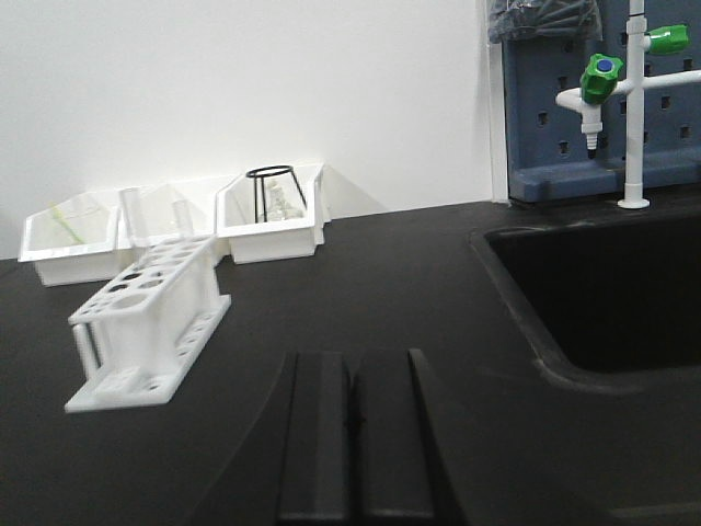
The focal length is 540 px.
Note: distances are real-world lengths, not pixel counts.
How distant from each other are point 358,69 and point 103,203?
0.55 meters

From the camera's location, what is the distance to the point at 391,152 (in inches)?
40.04

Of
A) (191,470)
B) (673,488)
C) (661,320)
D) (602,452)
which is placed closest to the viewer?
(673,488)

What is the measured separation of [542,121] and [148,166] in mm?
733

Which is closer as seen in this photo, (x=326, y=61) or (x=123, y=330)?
(x=123, y=330)

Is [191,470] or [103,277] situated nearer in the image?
[191,470]

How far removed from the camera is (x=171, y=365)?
535 mm

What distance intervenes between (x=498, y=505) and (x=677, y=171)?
3.253 ft

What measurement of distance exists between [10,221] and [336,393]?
1193mm

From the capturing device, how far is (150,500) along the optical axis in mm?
383

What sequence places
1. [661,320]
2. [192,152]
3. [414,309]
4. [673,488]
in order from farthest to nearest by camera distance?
1. [192,152]
2. [661,320]
3. [414,309]
4. [673,488]

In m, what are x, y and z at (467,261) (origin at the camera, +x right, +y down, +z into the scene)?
(0.156, 0.021, 0.739)

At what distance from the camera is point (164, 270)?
0.57 meters

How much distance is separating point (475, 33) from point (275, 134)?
1.308 feet

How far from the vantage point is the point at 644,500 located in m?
0.33

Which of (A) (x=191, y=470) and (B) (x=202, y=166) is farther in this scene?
(B) (x=202, y=166)

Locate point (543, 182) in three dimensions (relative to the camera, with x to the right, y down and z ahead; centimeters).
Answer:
(32.0, -10.7, 91.0)

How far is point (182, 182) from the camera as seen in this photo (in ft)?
3.41

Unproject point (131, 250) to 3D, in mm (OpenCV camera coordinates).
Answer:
(-345, 6, 851)

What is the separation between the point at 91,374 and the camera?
0.53m

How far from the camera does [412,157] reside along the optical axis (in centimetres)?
101.9

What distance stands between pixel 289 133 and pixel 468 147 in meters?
0.33

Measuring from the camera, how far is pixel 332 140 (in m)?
1.01
